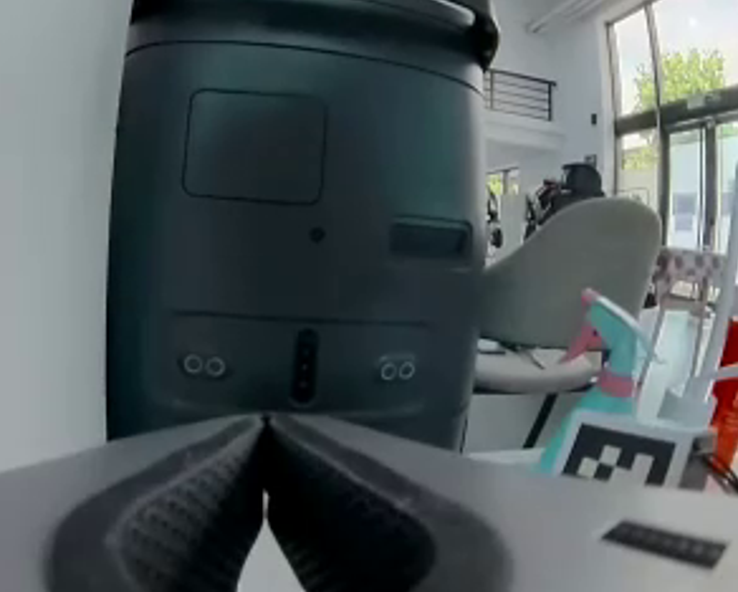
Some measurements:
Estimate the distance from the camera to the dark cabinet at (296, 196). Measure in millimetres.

The depth is 395 millimeters.

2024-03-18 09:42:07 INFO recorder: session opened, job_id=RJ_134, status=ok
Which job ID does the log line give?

The job ID is RJ_134.

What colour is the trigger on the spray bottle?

The trigger is pink.

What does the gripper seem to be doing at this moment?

It seems to be facing the large dark unit with its fingers together, but the exact task isn't clear.

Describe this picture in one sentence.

A gripper's dark ridged fingers point at a large dark machine-like body with panels and round sensors, with a chair, a spray bottle and tall windows off to the right.

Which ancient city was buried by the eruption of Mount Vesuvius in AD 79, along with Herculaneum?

Pompeii

